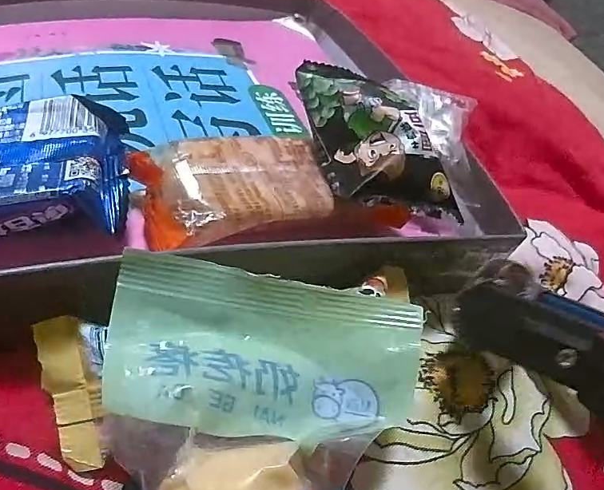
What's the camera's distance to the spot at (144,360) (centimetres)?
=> 10.3 centimetres
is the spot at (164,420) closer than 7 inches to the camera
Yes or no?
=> Yes
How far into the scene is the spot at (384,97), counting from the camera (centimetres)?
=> 17.4 centimetres
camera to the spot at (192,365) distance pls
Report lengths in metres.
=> 0.105 metres
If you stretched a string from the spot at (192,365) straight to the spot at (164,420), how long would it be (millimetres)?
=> 14 millimetres
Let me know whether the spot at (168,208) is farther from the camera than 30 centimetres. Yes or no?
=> No
